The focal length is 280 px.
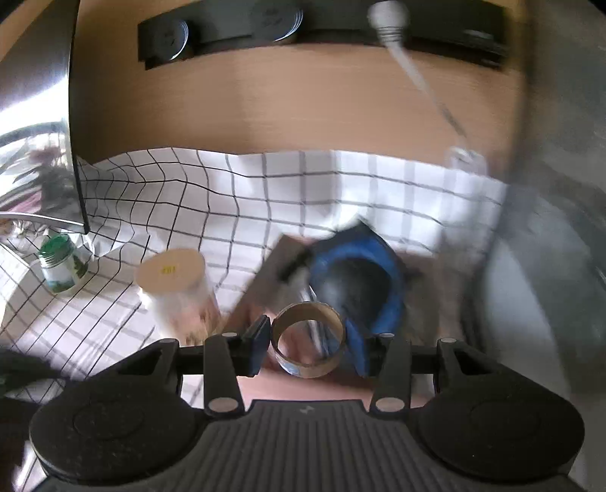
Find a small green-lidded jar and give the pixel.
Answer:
(60, 265)

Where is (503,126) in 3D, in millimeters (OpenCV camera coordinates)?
(237, -147, 243)

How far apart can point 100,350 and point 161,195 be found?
24.9 centimetres

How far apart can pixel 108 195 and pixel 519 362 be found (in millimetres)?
609

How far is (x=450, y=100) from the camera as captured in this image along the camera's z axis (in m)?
0.256

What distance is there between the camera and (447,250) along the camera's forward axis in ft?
1.066

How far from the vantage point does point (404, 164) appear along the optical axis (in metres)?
0.297

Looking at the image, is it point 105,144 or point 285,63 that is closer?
point 285,63

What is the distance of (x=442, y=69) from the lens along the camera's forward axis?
0.240 m

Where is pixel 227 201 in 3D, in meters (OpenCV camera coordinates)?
(-0.112, -0.072, 0.389)

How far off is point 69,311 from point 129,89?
0.360 metres

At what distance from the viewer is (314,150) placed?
34.7cm

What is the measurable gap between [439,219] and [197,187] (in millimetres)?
339

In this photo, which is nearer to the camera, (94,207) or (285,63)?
(285,63)

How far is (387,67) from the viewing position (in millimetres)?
260

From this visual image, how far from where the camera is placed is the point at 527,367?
0.444ft

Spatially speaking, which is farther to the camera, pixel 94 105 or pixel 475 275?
pixel 94 105

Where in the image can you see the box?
[272,273]

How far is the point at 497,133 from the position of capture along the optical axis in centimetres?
24.9
